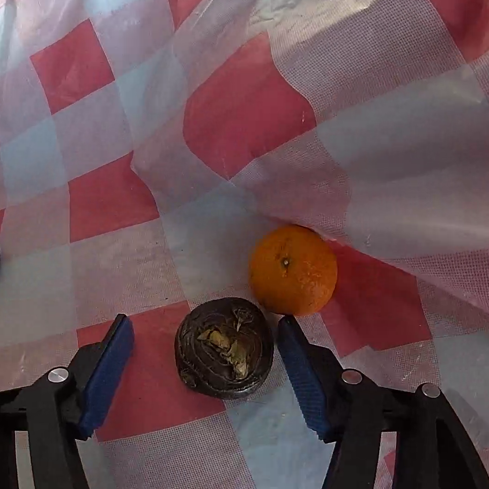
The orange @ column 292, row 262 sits 10.7 centimetres from the camera.
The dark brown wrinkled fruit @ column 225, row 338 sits 9.9 centimetres from the camera.
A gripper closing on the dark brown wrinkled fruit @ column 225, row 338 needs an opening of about 3.8 centimetres.
